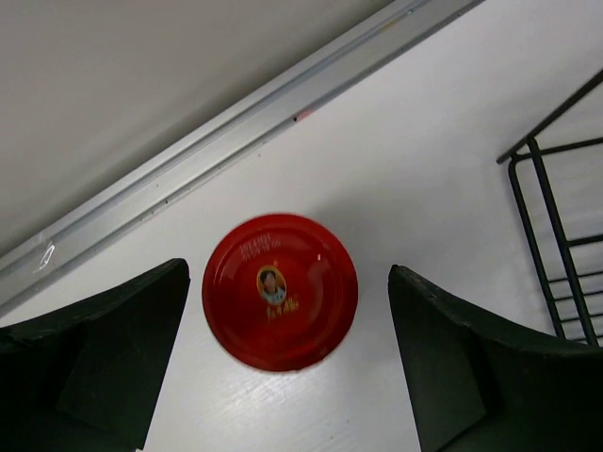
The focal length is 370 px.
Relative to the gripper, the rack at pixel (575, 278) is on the right.
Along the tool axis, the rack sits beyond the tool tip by 3.3 centimetres.
